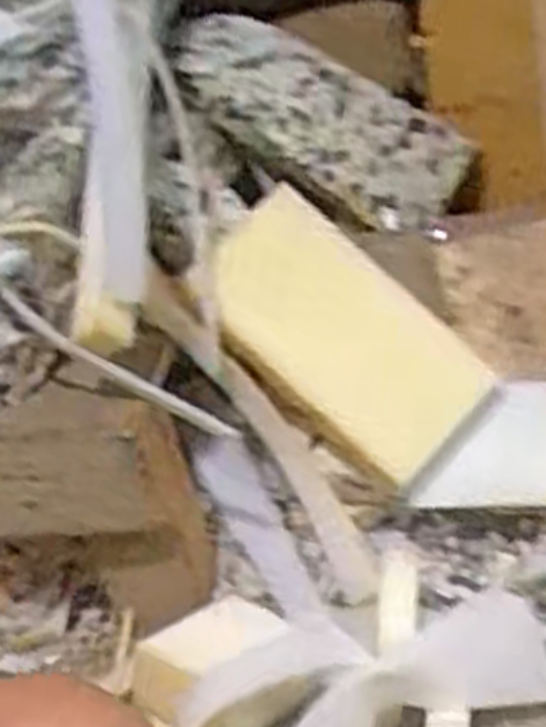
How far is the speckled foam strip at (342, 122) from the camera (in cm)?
112.0
